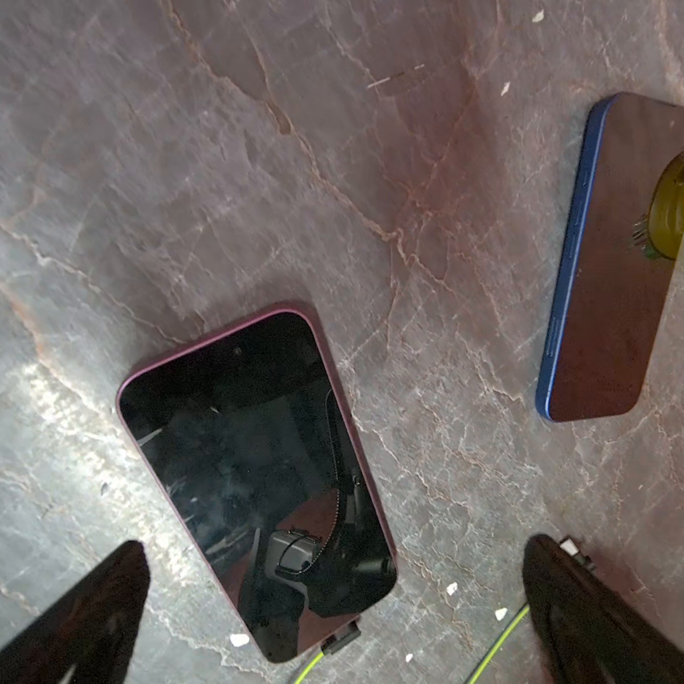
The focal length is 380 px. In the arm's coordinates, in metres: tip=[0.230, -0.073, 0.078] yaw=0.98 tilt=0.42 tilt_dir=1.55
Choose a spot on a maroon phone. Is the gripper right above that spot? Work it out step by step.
Maroon phone: at (255, 474)
Spot straight below the gripper: (282, 438)
Offset right in the picture ≈ -0.011 m
Offset up in the picture ≈ -0.014 m
Picture right, in the arm's axes = (cos(yaw), sin(yaw)) = (cos(0.98), sin(0.98)) = (0.557, 0.830)
Picture up, in the arm's axes = (-sin(yaw), cos(yaw)) = (-0.830, 0.557)
Move = offset right × picture right + offset up × picture up = -0.011 × (0.557, 0.830) + (-0.014) × (-0.830, 0.557) = (0.005, -0.017) m
New position = tip + move = (0.230, -0.073) + (0.005, -0.017) = (0.235, -0.090) m
Distance to move = √(0.005² + (-0.017)²) = 0.018 m
Lined up (within 0.02 m)? 0.018 < 0.02, so yes
